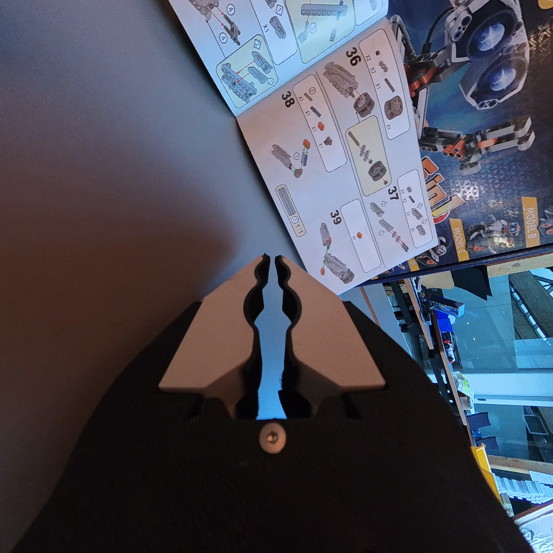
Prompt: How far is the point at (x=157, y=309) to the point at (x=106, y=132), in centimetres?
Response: 8.0 centimetres

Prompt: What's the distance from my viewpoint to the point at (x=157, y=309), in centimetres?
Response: 10.1 centimetres

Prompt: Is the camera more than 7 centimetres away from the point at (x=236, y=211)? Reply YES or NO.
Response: YES

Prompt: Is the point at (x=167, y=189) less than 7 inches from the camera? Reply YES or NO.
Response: YES

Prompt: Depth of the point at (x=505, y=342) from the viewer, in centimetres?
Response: 446.4 centimetres

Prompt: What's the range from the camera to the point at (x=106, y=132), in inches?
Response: 4.0 inches

